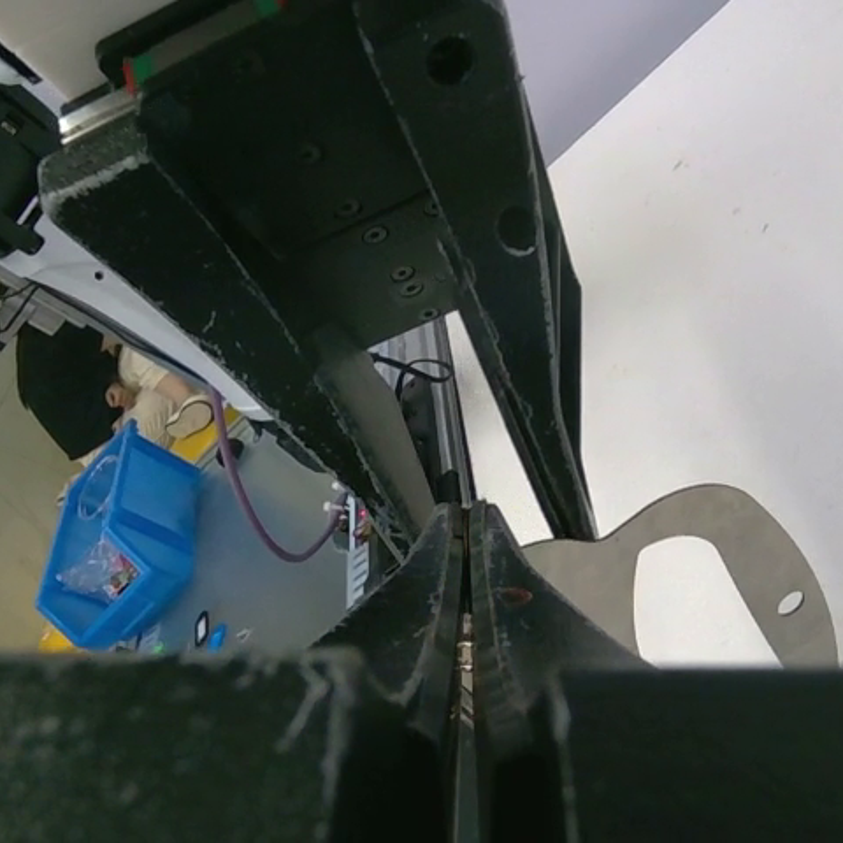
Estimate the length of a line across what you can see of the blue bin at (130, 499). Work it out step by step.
True size ≈ 24.4 cm
Edges: (60, 631), (181, 461)
Size in pixels = √((181 - 60)² + (631 - 461)²) = 209 px
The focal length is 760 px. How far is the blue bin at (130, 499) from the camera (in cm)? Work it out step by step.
Depth = focal length × true size / size in pixels = 760 × 24.4 / 209 = 88.7 cm
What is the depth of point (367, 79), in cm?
13.1
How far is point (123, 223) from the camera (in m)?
0.13
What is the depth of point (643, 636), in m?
0.41
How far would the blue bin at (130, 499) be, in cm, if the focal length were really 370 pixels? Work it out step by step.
Depth = focal length × true size / size in pixels = 370 × 24.4 / 209 = 43.2 cm
